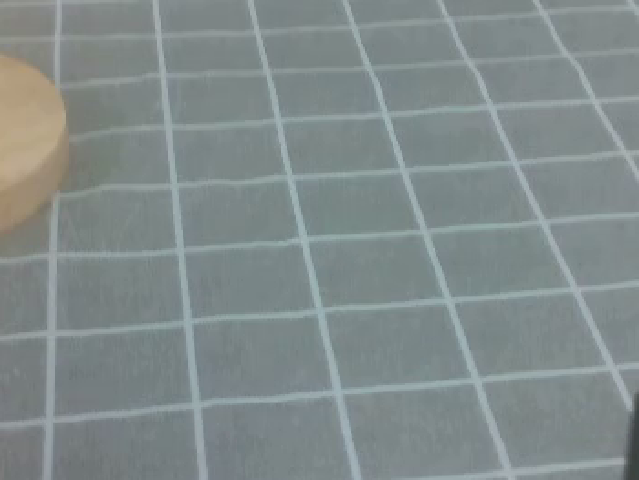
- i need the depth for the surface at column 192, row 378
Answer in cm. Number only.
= 37.8
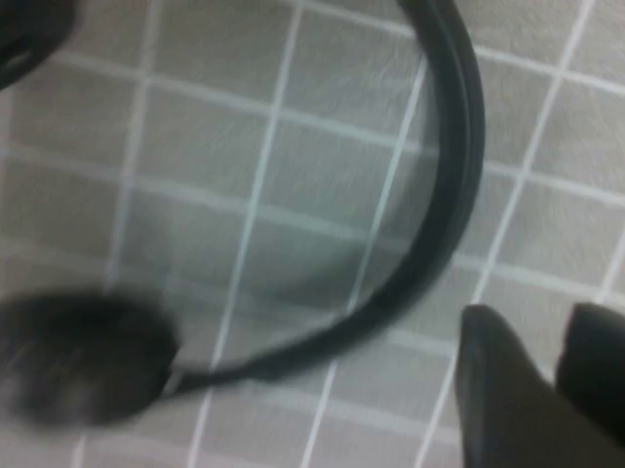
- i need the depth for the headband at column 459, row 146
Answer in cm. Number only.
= 22.4
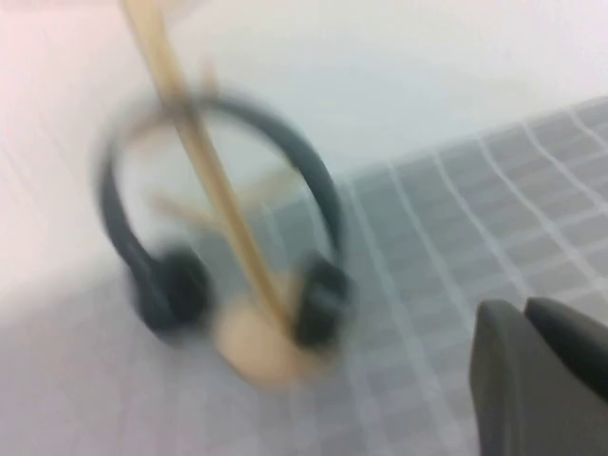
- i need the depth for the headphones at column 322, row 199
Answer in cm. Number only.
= 44.1
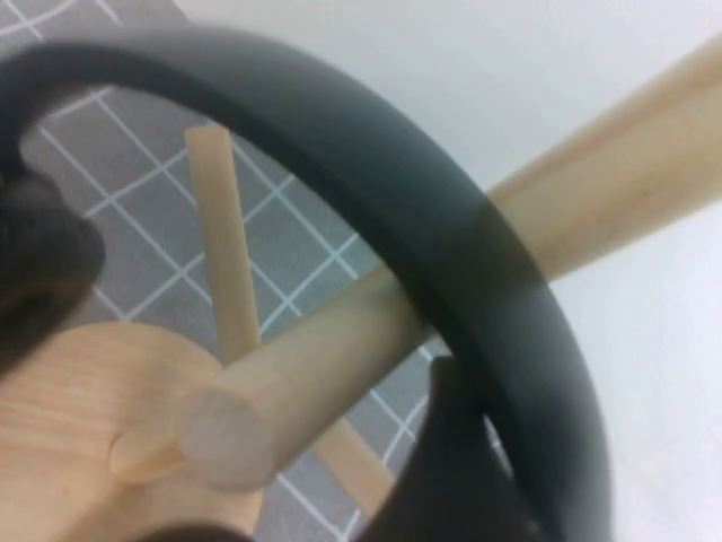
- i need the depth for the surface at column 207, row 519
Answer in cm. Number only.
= 28.1
